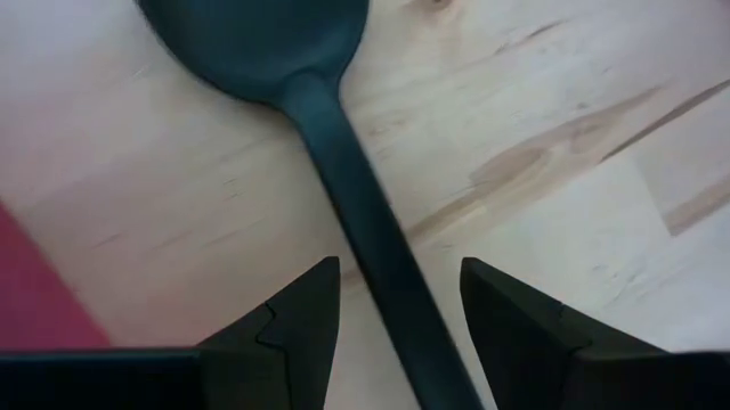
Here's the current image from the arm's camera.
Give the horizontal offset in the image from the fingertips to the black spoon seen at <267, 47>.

Left 4.3 cm

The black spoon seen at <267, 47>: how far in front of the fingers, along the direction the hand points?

About 3.5 cm

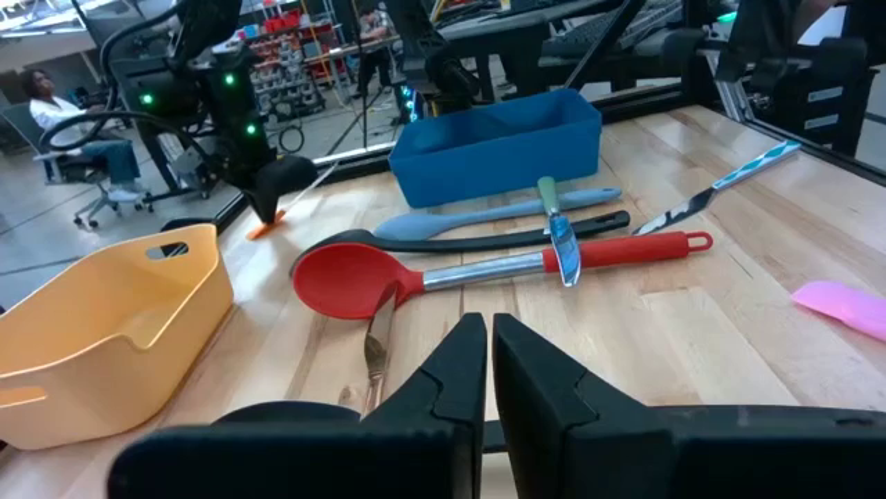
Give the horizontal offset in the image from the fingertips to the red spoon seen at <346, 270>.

Left 9.7 cm

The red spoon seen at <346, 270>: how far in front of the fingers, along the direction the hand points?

About 25.9 cm

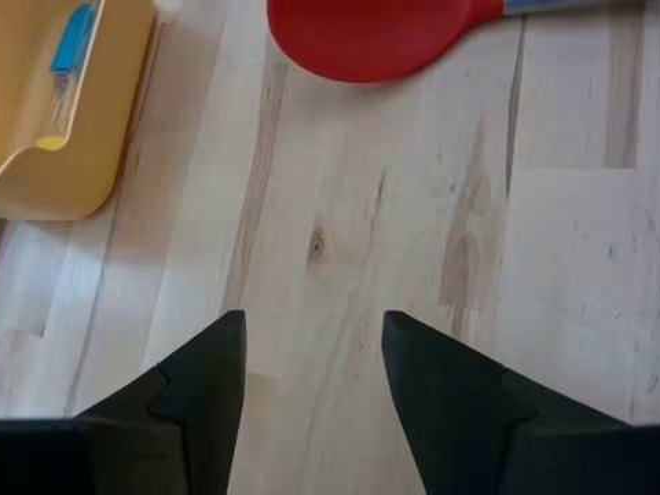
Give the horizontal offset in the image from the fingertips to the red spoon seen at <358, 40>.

Right 3.0 cm

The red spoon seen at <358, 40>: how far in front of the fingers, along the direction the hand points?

About 14.4 cm

